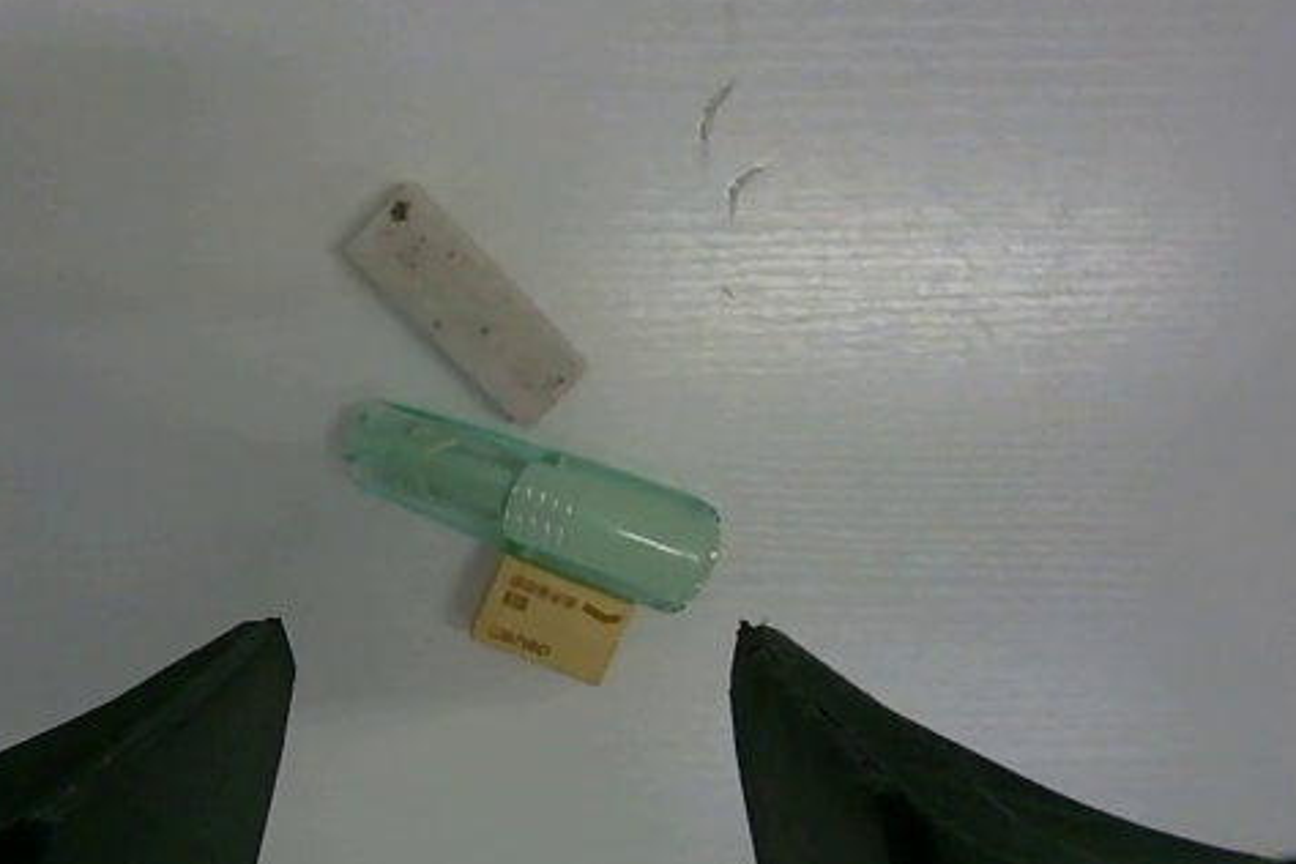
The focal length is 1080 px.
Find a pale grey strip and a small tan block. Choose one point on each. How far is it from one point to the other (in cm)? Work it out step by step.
Pale grey strip: pixel (460, 340), depth ≈ 22.7 cm
Small tan block: pixel (548, 619), depth ≈ 24.2 cm
Offset in the image plane ≈ 6.3 cm
Depth offset = 24.2 - 22.7 = 1.5 cm
Distance = √(offset in the image plane² + depth offset²) = √(6.3² + 1.5²) = 6.5 cm
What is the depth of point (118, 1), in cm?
21.4
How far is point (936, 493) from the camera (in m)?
0.253
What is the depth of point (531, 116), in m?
0.225
